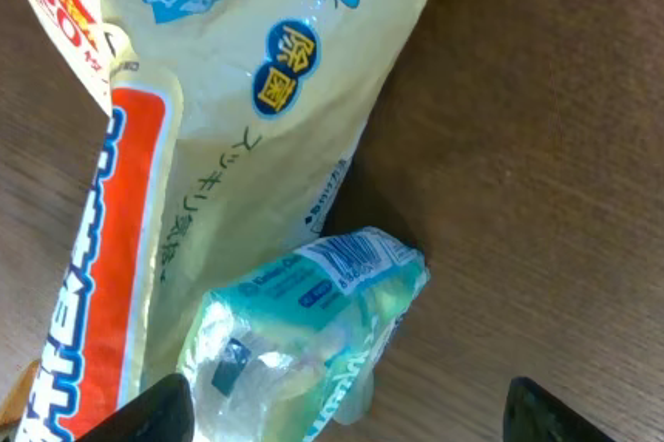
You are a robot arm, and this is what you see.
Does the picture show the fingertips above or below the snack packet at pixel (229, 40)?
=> In the picture, the fingertips are below the snack packet at pixel (229, 40).
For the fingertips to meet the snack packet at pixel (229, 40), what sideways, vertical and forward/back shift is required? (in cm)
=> Move the gripper 2.3 centimeters to the left, 6.2 centimeters up and 3.3 centimeters forward.
